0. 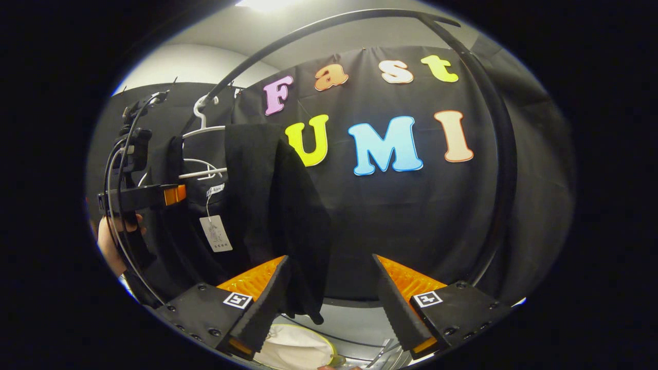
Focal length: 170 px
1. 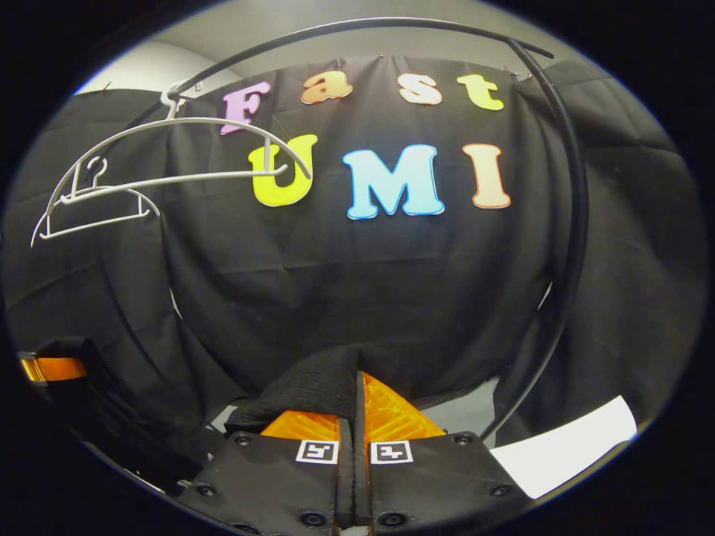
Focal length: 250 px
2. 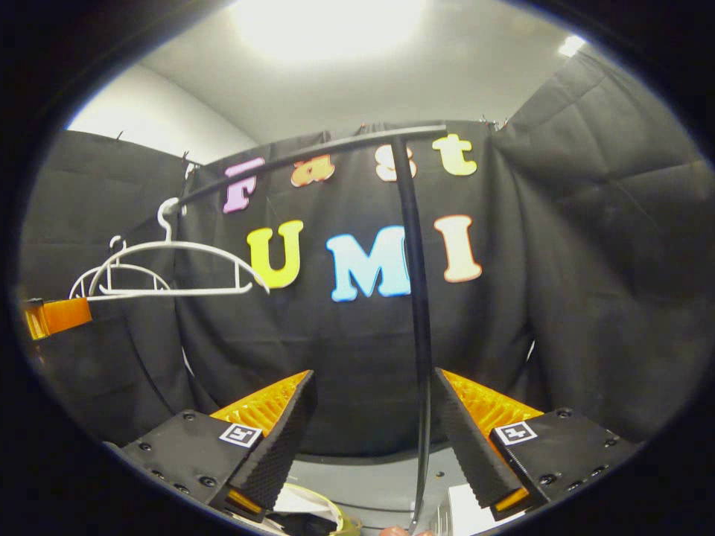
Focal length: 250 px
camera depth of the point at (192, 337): 92.2 cm
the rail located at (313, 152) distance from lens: 25.5 cm
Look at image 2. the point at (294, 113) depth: 225.1 cm
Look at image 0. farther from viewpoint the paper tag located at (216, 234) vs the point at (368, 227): the point at (368, 227)
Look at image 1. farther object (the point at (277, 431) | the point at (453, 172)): the point at (453, 172)
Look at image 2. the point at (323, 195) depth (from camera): 101.7 cm
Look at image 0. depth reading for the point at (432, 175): 65.2 cm
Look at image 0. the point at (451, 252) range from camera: 64.9 cm
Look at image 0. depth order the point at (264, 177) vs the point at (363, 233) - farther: the point at (363, 233)
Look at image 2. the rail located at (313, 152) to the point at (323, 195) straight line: 79.5 cm
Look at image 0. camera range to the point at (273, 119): 98.2 cm
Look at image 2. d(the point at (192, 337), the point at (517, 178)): 173.8 cm
